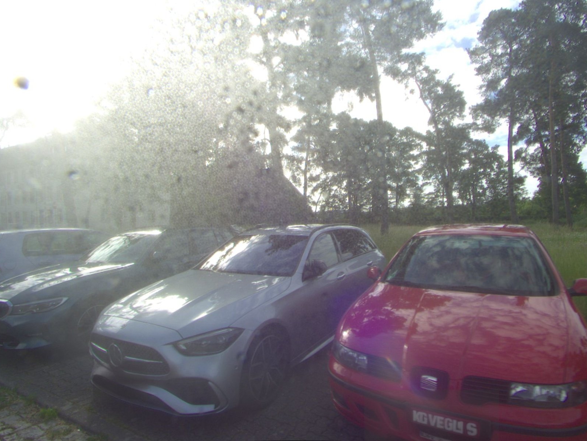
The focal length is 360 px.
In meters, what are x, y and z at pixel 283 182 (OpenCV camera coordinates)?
(-0.41, -1.49, 14.52)

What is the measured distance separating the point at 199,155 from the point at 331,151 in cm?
1708

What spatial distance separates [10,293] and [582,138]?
49855mm

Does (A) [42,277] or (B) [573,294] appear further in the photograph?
(A) [42,277]

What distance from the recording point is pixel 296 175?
47.2 ft

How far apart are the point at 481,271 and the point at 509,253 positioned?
0.86m

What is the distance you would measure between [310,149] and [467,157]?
151ft

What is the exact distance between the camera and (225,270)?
4.06 metres

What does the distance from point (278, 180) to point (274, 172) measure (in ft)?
6.79

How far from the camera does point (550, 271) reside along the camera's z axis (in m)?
3.06

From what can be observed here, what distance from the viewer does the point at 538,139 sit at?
3933 centimetres

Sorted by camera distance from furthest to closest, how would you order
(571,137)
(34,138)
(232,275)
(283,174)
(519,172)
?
(519,172)
(571,137)
(34,138)
(283,174)
(232,275)

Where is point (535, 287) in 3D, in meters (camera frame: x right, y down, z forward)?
(2.53, 0.67, 3.74)

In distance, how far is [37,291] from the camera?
13.7ft

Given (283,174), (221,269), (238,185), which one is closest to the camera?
(221,269)

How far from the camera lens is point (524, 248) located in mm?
3262

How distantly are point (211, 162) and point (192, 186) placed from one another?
7.13 ft

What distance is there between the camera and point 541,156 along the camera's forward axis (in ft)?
148

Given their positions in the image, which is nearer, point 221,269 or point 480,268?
point 221,269

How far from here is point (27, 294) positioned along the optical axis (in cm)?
415

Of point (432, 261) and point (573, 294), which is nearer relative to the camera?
point (573, 294)

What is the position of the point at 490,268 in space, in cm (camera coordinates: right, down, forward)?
(252, 58, 460)

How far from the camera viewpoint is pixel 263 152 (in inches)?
445
